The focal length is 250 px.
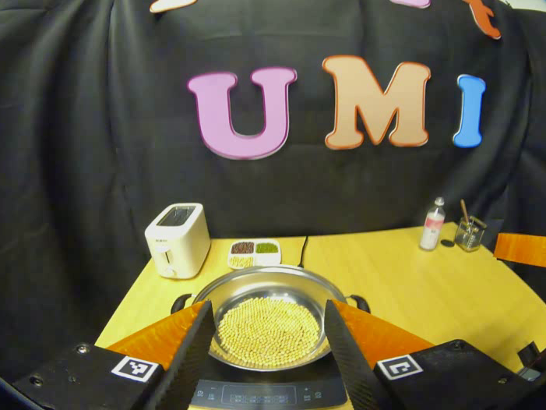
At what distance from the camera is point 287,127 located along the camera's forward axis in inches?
25.55

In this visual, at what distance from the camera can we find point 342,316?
0.379 ft

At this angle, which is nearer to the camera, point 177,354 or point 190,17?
point 177,354

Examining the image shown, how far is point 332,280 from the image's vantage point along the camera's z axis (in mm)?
605

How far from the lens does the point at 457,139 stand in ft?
2.10

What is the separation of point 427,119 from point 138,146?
2.954 feet

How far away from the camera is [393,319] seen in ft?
1.46

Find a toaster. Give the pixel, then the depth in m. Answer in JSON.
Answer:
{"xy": [177, 239], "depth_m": 0.553}

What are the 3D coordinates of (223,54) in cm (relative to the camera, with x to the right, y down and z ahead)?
(-13.6, -47.1, 55.9)

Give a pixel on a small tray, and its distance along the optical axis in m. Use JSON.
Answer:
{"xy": [254, 252], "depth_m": 0.727}

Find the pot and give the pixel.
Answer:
(269, 316)

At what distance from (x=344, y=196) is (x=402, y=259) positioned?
0.936 ft

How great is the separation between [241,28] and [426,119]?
2.049 ft

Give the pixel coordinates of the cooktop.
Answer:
(267, 393)

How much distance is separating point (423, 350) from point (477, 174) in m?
0.97

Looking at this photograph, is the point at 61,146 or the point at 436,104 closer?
the point at 61,146

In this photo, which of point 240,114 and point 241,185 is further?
point 241,185

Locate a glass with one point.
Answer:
[469, 232]

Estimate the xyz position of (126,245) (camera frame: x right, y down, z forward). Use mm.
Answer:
(-501, 163, 739)

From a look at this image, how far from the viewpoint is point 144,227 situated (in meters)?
0.77

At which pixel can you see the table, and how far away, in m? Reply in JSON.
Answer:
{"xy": [431, 293], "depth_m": 0.500}

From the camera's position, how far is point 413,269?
605 mm

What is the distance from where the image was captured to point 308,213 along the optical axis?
77.3cm
